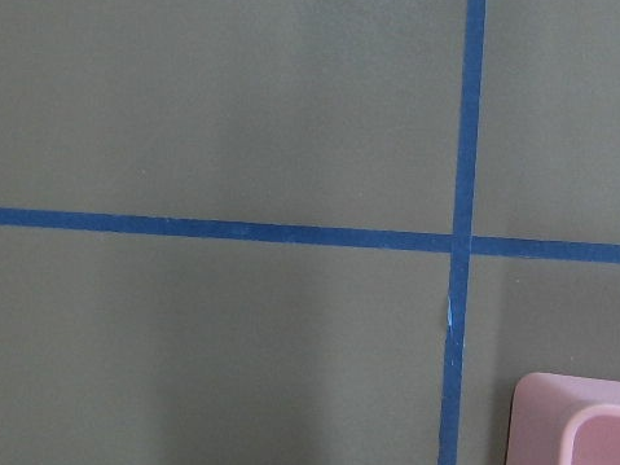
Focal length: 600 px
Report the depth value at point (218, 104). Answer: Approximately 33.2 centimeters.
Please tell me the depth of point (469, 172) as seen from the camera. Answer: Approximately 32.0 centimeters.
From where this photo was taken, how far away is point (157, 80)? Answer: Approximately 33.5 centimeters.
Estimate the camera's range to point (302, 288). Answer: Approximately 32.7 centimeters.
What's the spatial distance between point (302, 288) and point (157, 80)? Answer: Approximately 14.0 centimeters.
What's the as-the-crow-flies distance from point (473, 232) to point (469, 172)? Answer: Approximately 3.2 centimeters.
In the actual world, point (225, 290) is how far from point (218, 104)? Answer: Approximately 10.3 centimeters.
